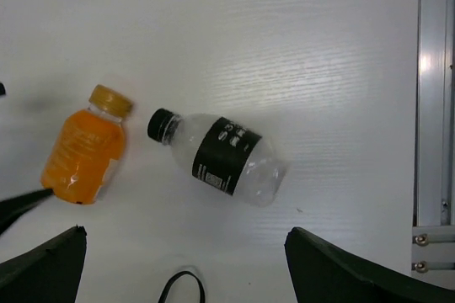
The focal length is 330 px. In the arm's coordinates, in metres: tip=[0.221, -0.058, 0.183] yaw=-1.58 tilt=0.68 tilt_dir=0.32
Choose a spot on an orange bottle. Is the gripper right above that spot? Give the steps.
Orange bottle: pixel (85, 156)
Going straight down, the gripper lands at: (228, 177)
Error right in the picture ≈ -0.138 m
Error up in the picture ≈ 0.013 m
Picture right, in the arm's axes = (cos(yaw), sin(yaw)) = (cos(-1.58), sin(-1.58)) = (-0.009, -1.000)
Picture up, in the arm's axes = (-sin(yaw), cos(yaw)) = (1.000, -0.009)
Move = error right · picture right + error up · picture up = -0.138 · (-0.009, -1.000) + 0.013 · (1.000, -0.009) = (0.014, 0.138) m
New position = tip + move = (0.221, -0.058) + (0.014, 0.138) = (0.235, 0.080) m
Length of the move = √(0.014² + 0.138²) = 0.139 m
Lined up (within 0.02 m)? 0.139 ≥ 0.02, so no
